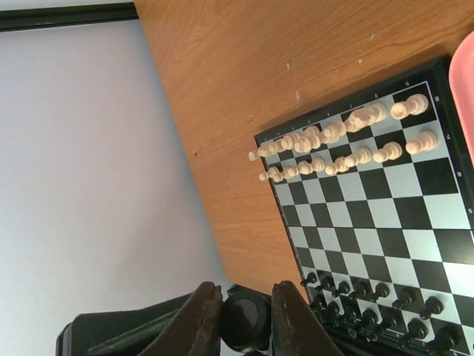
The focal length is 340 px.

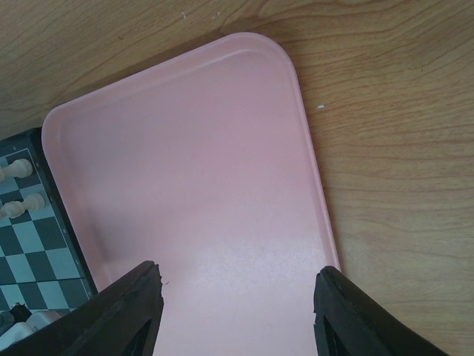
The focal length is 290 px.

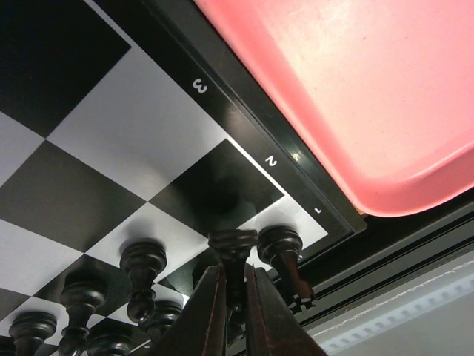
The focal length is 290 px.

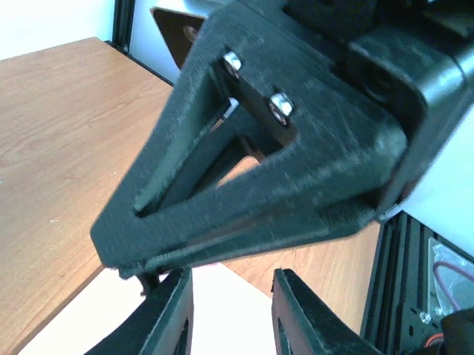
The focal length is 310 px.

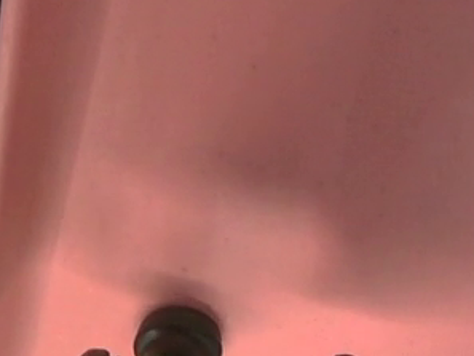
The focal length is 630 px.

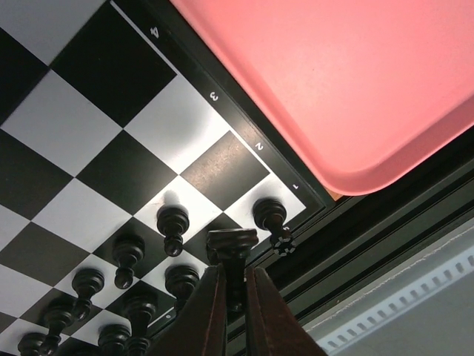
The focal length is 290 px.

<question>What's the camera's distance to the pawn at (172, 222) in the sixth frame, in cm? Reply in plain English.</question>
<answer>I'd say 14.0cm.</answer>
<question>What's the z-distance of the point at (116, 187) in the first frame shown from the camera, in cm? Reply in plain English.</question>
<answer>About 76.2cm from the camera.</answer>
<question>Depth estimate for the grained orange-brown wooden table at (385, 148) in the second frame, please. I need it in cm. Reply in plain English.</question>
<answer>Roughly 17.5cm.</answer>
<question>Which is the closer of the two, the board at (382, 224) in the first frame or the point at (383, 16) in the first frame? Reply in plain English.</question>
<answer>The point at (383, 16) in the first frame is closer.</answer>
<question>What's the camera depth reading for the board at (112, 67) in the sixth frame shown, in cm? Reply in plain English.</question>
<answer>About 10.6cm from the camera.</answer>
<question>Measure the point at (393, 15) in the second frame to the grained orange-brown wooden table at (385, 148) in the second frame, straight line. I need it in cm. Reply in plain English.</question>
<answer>approx 7.3cm</answer>
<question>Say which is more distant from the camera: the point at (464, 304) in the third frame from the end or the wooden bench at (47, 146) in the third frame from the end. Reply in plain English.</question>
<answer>The point at (464, 304) in the third frame from the end is the more distant one.</answer>
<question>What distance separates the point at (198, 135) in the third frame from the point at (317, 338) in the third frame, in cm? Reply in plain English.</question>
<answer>Close to 21.8cm.</answer>
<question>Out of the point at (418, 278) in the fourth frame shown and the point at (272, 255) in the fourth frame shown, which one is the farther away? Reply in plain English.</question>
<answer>The point at (418, 278) in the fourth frame shown, I'd say.</answer>
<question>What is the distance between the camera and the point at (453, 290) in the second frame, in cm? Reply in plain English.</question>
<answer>The camera is 18.3cm from the point at (453, 290) in the second frame.</answer>
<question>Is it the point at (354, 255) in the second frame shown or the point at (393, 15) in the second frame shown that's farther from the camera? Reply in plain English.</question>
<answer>The point at (354, 255) in the second frame shown is more distant.</answer>
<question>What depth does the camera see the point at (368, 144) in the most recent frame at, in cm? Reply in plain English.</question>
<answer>16.2cm or so.</answer>
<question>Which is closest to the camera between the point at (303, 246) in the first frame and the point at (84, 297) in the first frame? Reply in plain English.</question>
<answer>The point at (303, 246) in the first frame.</answer>
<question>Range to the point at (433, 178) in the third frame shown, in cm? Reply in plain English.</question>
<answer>Somewhere near 12.3cm.</answer>
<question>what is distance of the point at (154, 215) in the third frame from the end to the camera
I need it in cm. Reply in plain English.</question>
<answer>About 8.1cm from the camera.</answer>
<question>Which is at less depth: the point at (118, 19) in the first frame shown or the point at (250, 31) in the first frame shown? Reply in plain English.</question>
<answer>the point at (250, 31) in the first frame shown</answer>
